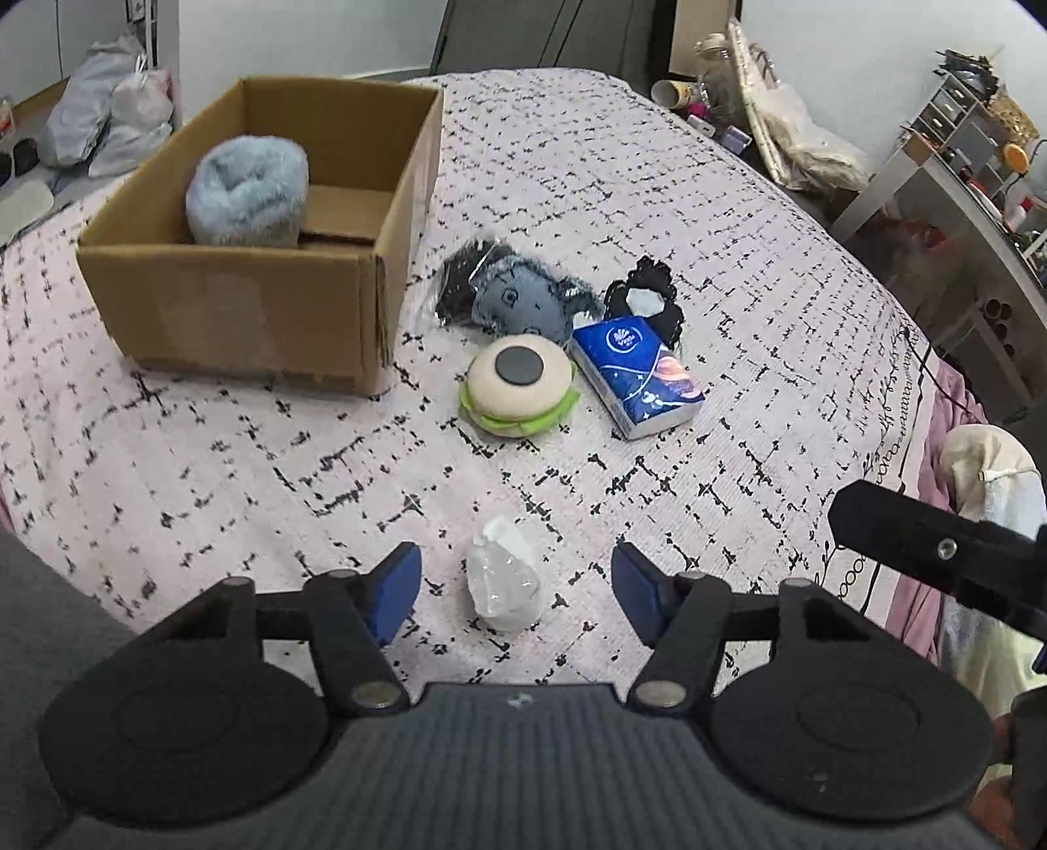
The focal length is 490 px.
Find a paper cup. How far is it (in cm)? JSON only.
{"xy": [667, 93], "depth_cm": 71.9}
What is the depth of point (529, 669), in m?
0.190
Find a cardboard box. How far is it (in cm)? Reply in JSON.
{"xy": [314, 311], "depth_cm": 18.2}
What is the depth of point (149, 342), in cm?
18.9
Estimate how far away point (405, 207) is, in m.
0.207
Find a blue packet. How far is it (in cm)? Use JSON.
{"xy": [641, 382], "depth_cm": 25.7}
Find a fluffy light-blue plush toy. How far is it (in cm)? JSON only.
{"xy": [245, 196], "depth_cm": 21.7}
